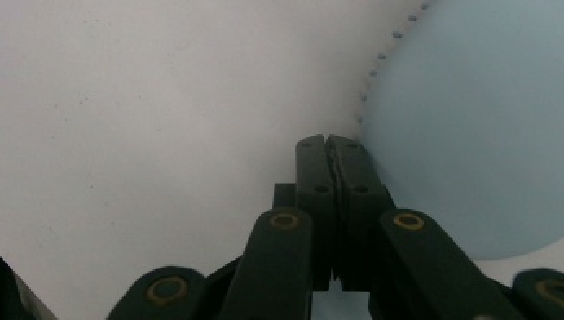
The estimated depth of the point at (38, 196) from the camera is 13.1 centimetres.
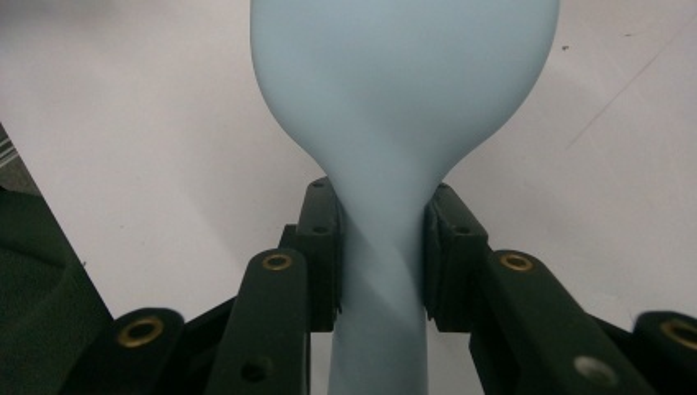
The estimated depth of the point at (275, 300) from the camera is 6.0 centimetres.
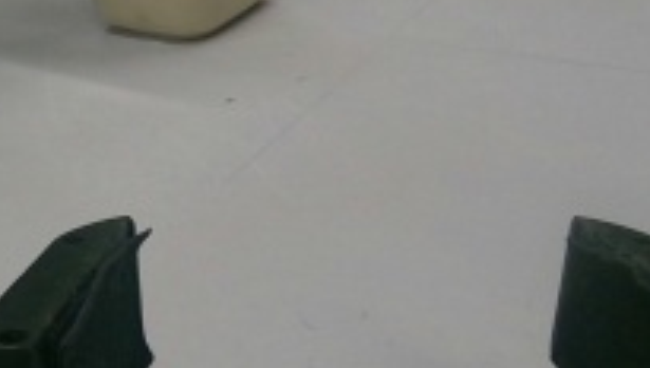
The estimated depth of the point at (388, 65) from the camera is 31.5 centimetres.
